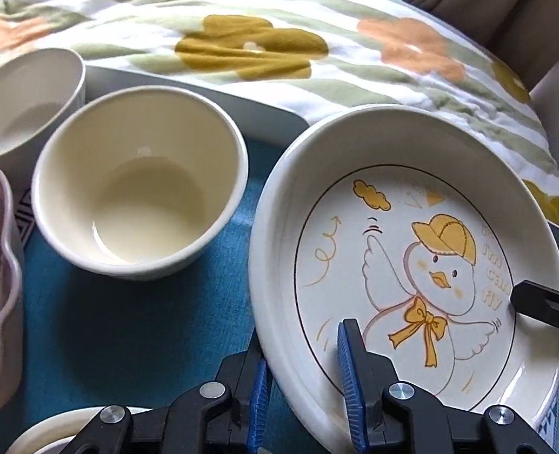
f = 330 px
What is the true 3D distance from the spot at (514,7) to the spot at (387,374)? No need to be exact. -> 136 centimeters.
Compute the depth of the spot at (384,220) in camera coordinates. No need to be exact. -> 16 centimeters.
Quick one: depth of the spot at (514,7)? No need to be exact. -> 78 centimeters.
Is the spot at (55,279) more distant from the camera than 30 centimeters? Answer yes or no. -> No.
